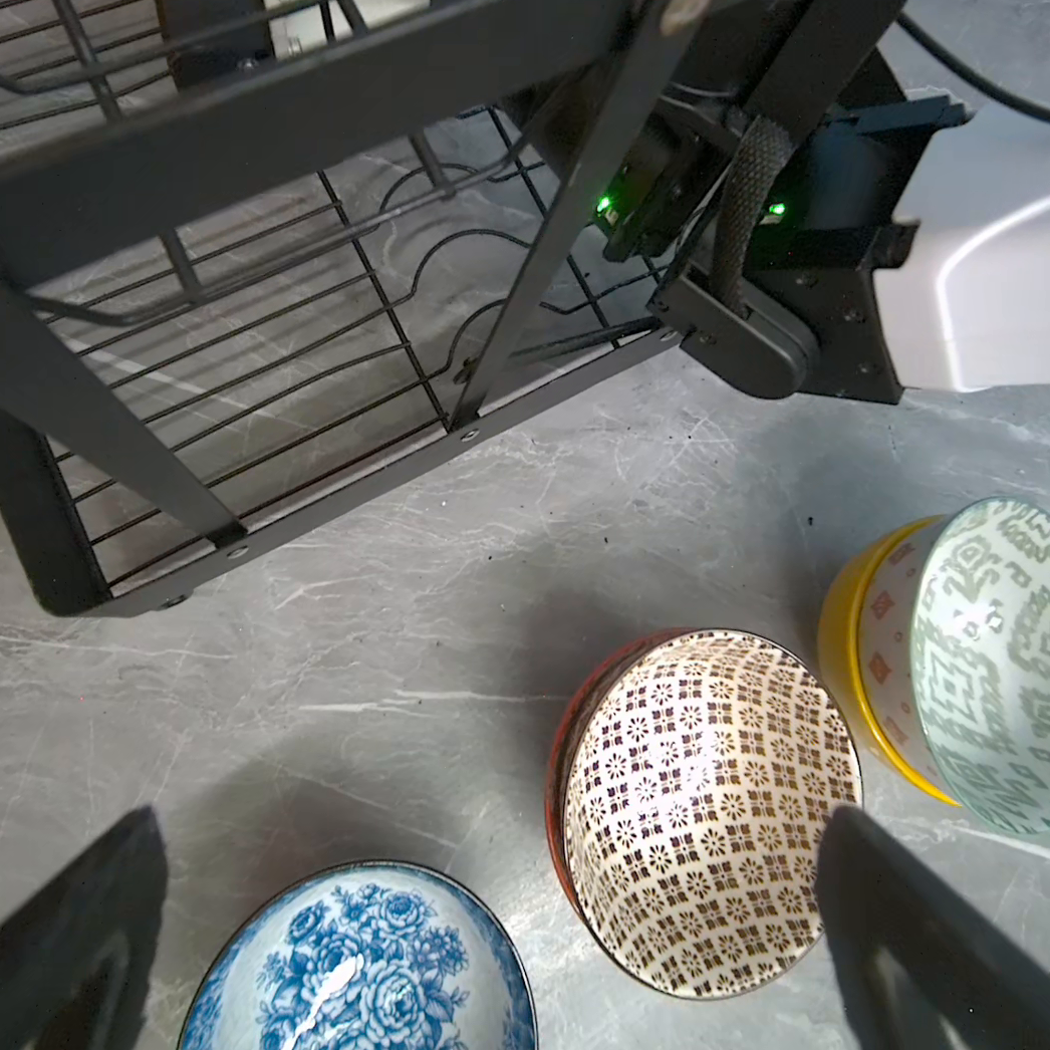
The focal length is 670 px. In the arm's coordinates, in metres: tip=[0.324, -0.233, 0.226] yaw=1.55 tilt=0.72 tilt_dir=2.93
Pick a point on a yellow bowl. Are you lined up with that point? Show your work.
Yellow bowl: pixel (839, 653)
Spot straight below the gripper: (412, 706)
Offset right in the picture ~ 0.180 m
Offset up in the picture ~ 0.019 m
Picture right, in the arm's axes = (cos(yaw), sin(yaw)) = (cos(1.55), sin(1.55)) = (0.021, 1.000)
Picture up, in the arm's axes = (-sin(yaw), cos(yaw)) = (-1.000, 0.021)
Move = offset right * picture right + offset up * picture up = 0.180 * (0.021, 1.000) + 0.019 * (-1.000, 0.021) = (-0.015, 0.180) m
Target = tip + move = (0.324, -0.233) + (-0.015, 0.180) = (0.309, -0.053) m
Length of the move = sqrt((-0.015)**2 + 0.180**2) = 0.181 m
Lined up (within 0.02 m)? 0.181 >= 0.02, so no
